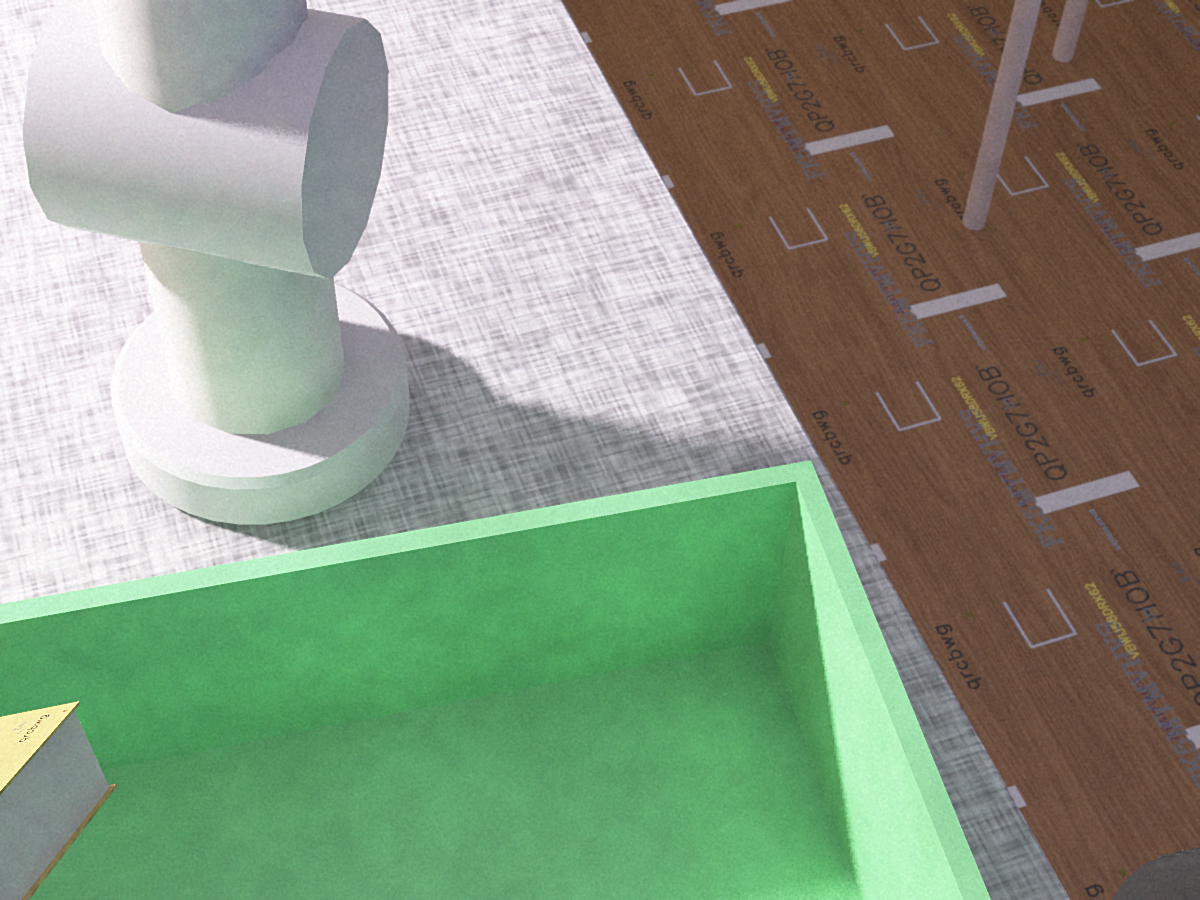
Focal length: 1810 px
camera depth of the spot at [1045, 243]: 227.3 cm
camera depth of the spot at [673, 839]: 76.6 cm
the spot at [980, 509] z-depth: 199.8 cm
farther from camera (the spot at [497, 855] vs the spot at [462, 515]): The spot at [462, 515]
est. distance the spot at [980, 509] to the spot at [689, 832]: 129.2 cm
